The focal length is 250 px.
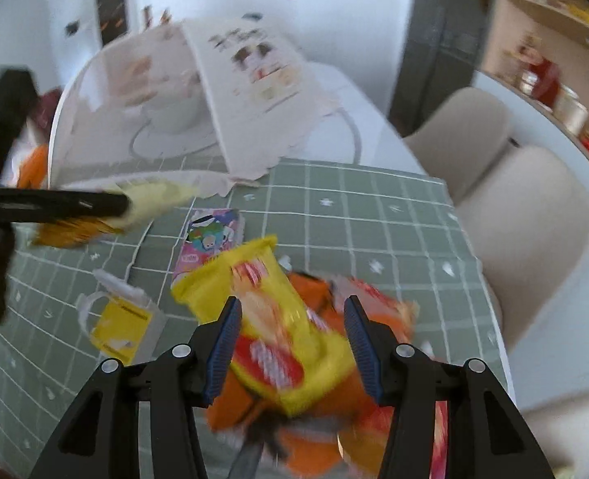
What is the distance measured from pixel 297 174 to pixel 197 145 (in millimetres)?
200

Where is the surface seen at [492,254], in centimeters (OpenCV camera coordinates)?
(61.9, 4.6, 61.2)

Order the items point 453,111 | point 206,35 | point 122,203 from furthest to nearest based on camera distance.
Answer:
point 453,111, point 206,35, point 122,203

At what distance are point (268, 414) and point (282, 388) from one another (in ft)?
0.073

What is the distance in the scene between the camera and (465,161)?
0.713m

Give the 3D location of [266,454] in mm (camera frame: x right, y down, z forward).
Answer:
(-18, 135, 116)

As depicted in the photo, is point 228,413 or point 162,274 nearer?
point 228,413

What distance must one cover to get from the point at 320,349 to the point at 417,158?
1.072 m

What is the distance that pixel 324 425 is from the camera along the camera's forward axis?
0.450ft

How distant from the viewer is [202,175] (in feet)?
1.102

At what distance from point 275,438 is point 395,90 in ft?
6.886

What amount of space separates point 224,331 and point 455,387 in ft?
0.285

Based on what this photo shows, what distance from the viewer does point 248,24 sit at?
0.355 metres

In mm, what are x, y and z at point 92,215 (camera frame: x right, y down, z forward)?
(-141, -17, 134)

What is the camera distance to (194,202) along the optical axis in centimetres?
31.7

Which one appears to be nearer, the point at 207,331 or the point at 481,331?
the point at 207,331

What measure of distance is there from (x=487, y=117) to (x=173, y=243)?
0.986 m

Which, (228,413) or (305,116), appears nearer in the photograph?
(228,413)

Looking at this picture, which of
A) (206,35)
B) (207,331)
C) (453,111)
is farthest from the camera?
(453,111)

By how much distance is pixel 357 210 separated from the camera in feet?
1.059

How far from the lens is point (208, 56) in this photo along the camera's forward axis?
11.27 inches

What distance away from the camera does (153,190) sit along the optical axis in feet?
0.611

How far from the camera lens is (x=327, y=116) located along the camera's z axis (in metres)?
0.503
